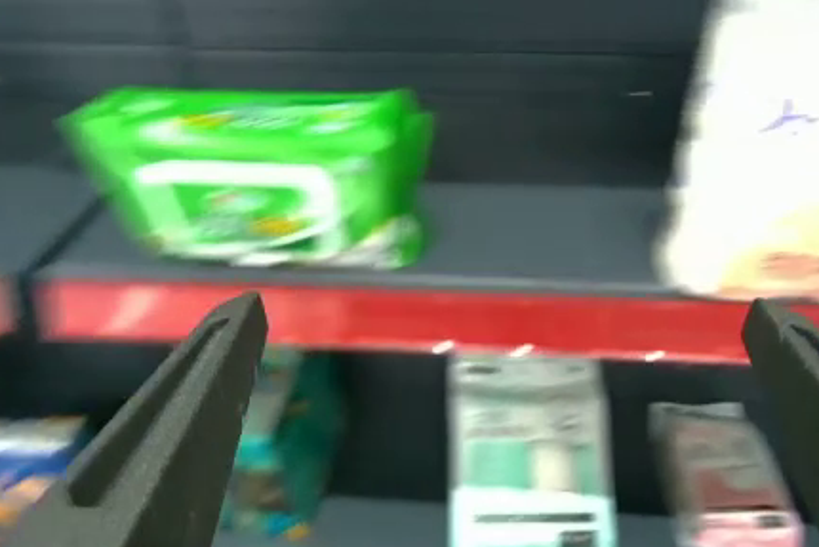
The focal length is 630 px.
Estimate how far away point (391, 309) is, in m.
0.414
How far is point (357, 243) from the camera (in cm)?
40.2
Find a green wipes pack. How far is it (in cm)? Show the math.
Location: (261, 180)
Endpoints: (245, 263), (248, 92)
Size in pixels = √((248 − 245)² + (263 − 92)²) = 171 px
Physical size ≈ 10.8 cm
Distance = focal length × physical size ÷ size in pixels = 630 × 10.8 ÷ 171 = 39.8 cm
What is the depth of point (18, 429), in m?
0.631
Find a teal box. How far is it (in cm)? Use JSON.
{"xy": [296, 408], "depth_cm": 64.2}
